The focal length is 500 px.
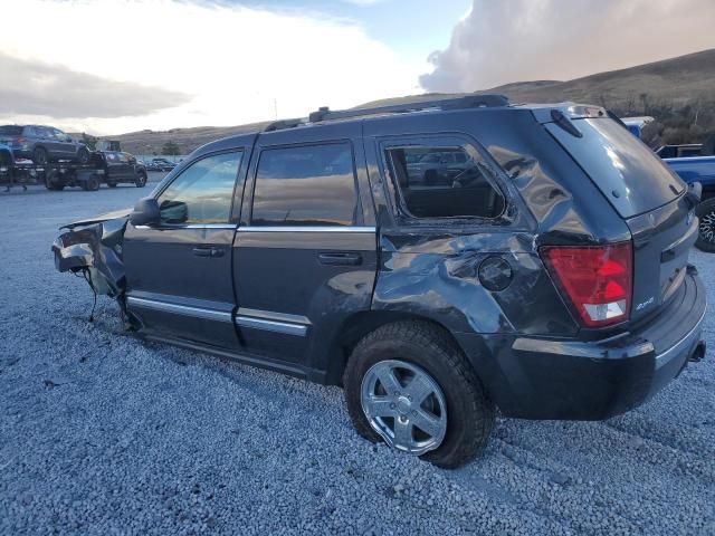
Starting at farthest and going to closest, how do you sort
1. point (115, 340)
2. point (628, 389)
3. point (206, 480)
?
point (115, 340) > point (206, 480) > point (628, 389)

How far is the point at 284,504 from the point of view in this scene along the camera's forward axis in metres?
2.40

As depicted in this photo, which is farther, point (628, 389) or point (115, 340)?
point (115, 340)

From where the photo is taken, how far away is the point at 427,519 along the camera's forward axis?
2.28 metres

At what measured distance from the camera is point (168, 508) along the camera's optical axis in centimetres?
240

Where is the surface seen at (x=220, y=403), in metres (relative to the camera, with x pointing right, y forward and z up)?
(-0.92, 3.36, -0.91)

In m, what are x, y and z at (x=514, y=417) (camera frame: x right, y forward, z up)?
(0.76, 2.43, -0.72)

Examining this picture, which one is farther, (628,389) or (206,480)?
(206,480)

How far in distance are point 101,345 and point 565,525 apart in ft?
12.8

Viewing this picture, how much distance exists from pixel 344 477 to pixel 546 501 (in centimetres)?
99

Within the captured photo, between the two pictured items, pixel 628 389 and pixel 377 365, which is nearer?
pixel 628 389

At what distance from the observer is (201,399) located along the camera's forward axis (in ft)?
11.2

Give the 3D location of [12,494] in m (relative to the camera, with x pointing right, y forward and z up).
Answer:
(-1.73, 2.51, -1.13)

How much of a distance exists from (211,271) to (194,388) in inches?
34.9

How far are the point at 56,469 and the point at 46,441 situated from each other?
0.35 m

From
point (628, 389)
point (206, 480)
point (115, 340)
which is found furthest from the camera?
point (115, 340)

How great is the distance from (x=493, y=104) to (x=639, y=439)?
202cm

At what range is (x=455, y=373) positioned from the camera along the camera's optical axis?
2.43 metres

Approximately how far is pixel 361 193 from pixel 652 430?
216 cm

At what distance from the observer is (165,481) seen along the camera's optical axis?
2584 mm

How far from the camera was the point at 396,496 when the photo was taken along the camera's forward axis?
8.00 feet

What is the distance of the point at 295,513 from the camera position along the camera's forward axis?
2.35 meters

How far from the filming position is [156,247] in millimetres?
3678
